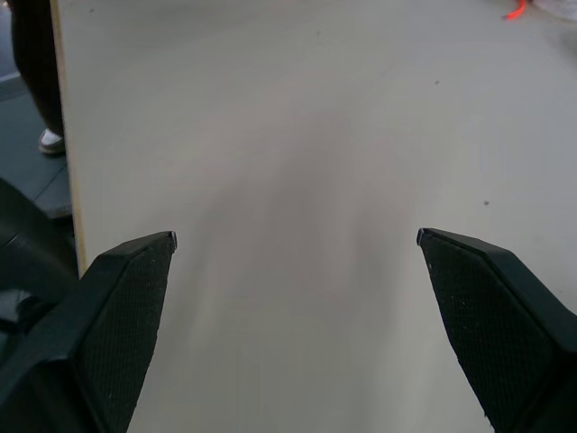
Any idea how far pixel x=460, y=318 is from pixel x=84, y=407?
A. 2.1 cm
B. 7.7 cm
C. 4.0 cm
B
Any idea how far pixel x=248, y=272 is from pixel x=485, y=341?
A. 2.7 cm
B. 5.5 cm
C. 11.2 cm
C
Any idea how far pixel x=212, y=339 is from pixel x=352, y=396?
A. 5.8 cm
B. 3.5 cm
A
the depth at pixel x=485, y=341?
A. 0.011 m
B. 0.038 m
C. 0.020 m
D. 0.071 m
D
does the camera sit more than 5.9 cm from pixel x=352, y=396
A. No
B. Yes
B
